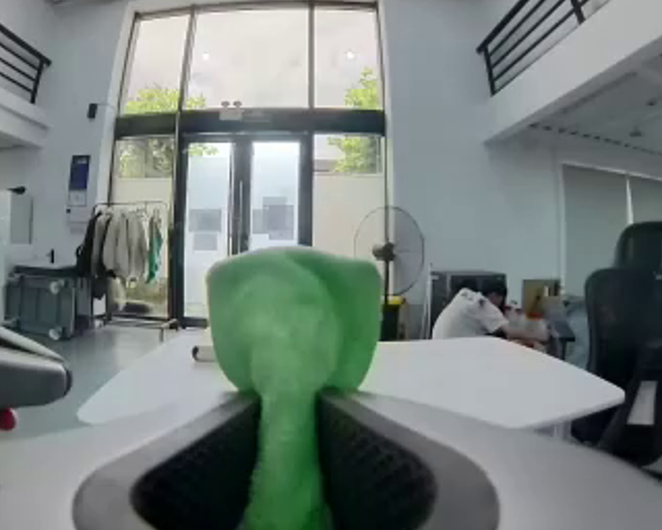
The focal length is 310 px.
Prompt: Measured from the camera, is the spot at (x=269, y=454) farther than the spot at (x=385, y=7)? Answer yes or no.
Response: no

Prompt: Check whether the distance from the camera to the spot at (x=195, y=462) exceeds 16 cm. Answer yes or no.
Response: no

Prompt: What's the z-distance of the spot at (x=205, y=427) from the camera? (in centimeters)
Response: 8

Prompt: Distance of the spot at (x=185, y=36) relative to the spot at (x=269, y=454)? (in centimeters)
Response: 493

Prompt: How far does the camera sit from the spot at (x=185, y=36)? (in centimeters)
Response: 331

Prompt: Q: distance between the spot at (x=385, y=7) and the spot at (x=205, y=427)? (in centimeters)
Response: 472

